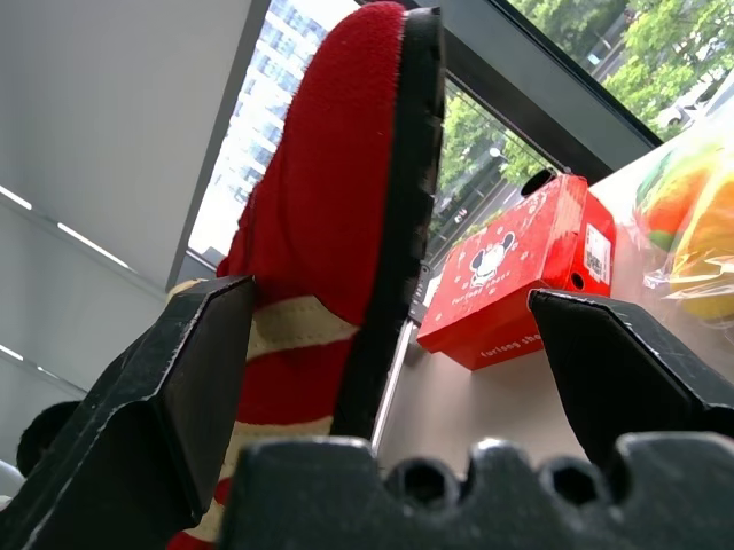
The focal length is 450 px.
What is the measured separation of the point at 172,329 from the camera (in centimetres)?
6.8

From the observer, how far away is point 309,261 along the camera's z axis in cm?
9.6

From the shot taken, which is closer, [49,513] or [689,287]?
[49,513]

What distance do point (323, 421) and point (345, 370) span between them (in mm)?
14

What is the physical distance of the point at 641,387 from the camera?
0.217ft

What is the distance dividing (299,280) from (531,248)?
1.282ft

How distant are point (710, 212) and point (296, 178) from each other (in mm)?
279

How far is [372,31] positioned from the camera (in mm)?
87

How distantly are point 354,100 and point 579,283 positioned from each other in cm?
37.2

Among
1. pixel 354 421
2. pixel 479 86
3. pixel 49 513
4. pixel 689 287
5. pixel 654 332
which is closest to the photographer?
pixel 49 513

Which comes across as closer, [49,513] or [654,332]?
[49,513]

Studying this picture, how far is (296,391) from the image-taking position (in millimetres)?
105

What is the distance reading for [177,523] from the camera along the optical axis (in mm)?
66

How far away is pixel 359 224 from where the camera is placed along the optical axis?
3.52 inches

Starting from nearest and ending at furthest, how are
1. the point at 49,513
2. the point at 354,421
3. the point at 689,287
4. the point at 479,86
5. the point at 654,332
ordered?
the point at 49,513
the point at 654,332
the point at 354,421
the point at 689,287
the point at 479,86

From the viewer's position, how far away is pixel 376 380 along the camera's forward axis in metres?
0.098

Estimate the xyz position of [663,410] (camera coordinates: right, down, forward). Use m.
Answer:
(0.042, 0.019, 0.062)

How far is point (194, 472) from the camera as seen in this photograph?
0.065 meters

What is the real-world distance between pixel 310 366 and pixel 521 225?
0.438m

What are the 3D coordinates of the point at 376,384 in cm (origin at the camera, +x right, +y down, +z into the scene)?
(0.3, 2.4, 9.9)

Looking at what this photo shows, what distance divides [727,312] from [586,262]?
148 millimetres

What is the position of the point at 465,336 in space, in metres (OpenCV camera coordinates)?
(0.114, 0.068, 0.498)

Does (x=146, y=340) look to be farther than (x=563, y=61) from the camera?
No
